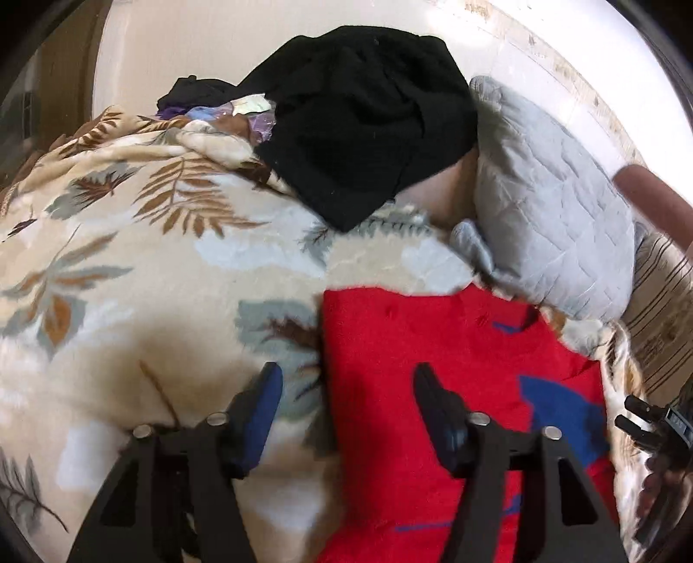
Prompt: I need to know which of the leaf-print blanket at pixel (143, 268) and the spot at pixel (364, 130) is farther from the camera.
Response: The more distant is the spot at pixel (364, 130).

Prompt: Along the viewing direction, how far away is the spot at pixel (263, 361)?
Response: Close to 15.6 cm.

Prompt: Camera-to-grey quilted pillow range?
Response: Maybe 28.3 cm.

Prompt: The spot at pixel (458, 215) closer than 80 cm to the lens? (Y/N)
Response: Y.

